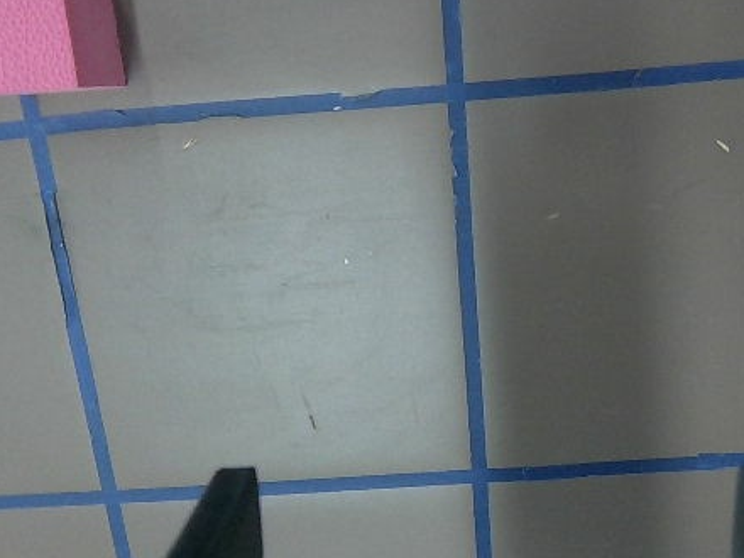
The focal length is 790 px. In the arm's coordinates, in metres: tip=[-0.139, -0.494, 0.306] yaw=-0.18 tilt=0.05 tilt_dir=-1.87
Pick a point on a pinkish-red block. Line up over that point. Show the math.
Pinkish-red block: at (29, 24)
Going straight down, the gripper lands at: (475, 217)
Offset right in the picture ~ -0.207 m
Offset up in the picture ~ 0.106 m
Picture right, in the arm's axes = (cos(yaw), sin(yaw)) = (cos(-0.18), sin(-0.18)) = (0.984, -0.179)
Picture up, in the arm's axes = (-sin(yaw), cos(yaw)) = (0.179, 0.984)
Move = offset right * picture right + offset up * picture up = -0.207 * (0.984, -0.179) + 0.106 * (0.179, 0.984) = (-0.185, 0.141) m
Target = tip + move = (-0.139, -0.494) + (-0.185, 0.141) = (-0.324, -0.353) m
Distance to move = sqrt((-0.185)**2 + 0.141**2) = 0.233 m
Lined up before moving (within 0.02 m)? 0.233 >= 0.02, so no
